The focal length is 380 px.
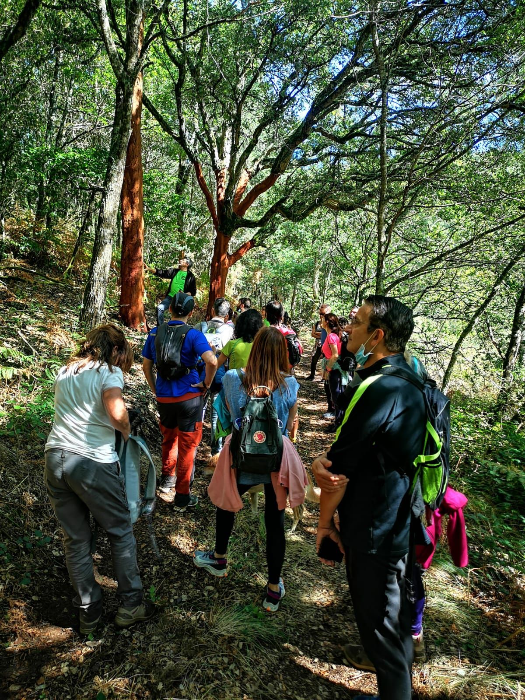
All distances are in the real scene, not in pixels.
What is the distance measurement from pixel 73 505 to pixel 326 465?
160cm

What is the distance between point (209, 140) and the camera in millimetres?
9875

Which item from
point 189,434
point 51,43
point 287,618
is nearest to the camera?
point 287,618

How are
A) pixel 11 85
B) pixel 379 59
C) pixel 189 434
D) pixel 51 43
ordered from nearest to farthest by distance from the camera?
pixel 189 434, pixel 379 59, pixel 11 85, pixel 51 43

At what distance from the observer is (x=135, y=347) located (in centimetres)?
684

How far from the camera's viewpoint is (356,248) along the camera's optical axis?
1534cm

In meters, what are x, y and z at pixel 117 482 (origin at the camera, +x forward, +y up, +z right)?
(2.40, -0.83, -0.91)

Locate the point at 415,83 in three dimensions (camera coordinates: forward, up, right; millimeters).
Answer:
(6699, 4673, 2680)

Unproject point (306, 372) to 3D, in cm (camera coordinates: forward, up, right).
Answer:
(1271, -75, 146)

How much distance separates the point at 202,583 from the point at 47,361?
336cm

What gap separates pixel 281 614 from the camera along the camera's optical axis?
2.83 metres

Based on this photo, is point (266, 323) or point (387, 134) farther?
point (387, 134)

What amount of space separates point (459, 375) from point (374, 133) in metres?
6.61

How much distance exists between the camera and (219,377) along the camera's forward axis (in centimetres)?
516

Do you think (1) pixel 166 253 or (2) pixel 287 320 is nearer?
(2) pixel 287 320

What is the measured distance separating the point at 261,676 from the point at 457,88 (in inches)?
286

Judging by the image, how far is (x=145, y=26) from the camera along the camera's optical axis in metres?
10.5

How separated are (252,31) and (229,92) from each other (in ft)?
4.47

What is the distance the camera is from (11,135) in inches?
232

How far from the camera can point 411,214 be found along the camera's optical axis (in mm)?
9484

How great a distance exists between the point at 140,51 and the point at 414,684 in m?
8.11

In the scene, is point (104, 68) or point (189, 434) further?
point (104, 68)

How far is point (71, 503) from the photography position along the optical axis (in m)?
2.34
